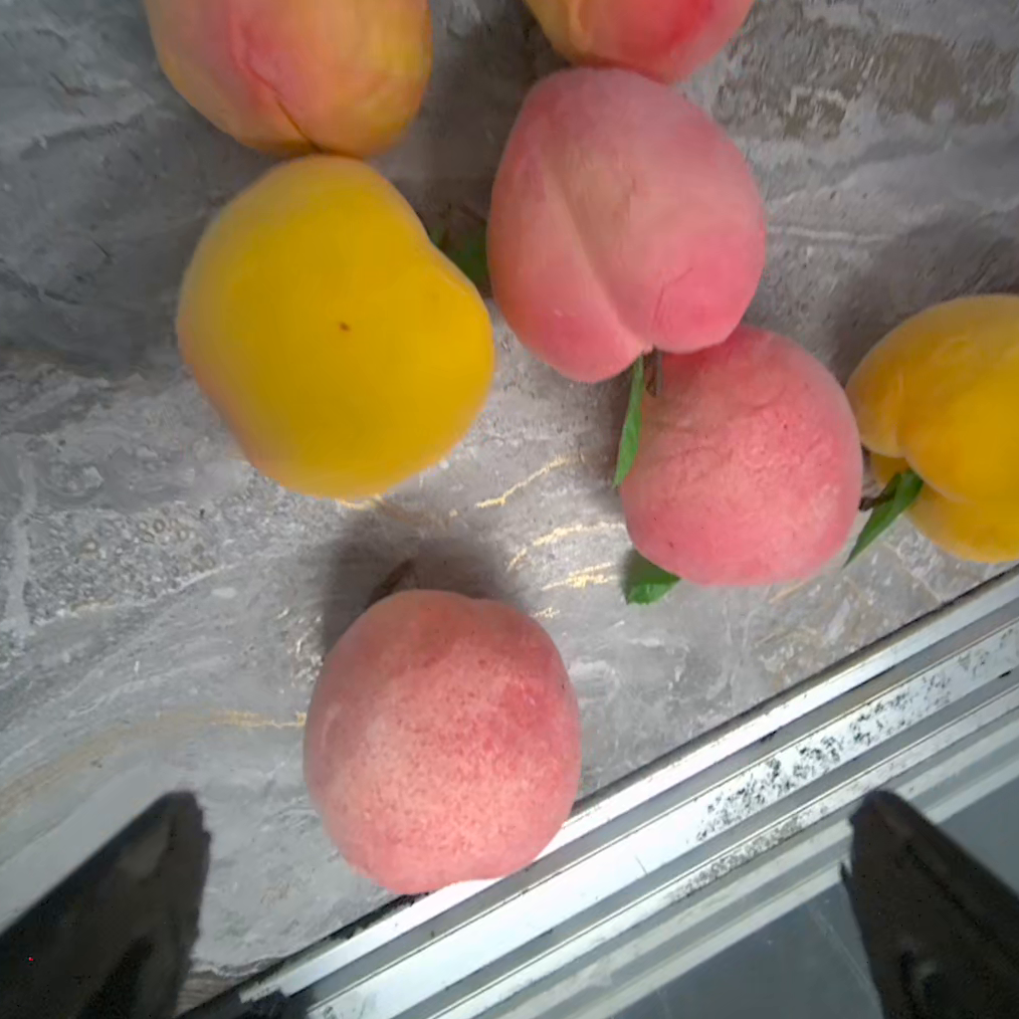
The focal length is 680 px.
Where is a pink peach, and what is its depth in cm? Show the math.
Pixel: (440, 740)
Edges: (315, 682), (571, 806)
Size in the image = √((571 - 315)² + (806 - 682)²) = 284 px
Real size ≈ 7.9 cm
Distance = focal length · real size / size in the image = 680 · 7.9 / 284 = 18.9 cm
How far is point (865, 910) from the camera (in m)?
0.10
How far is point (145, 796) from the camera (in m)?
0.23
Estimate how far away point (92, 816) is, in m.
0.23
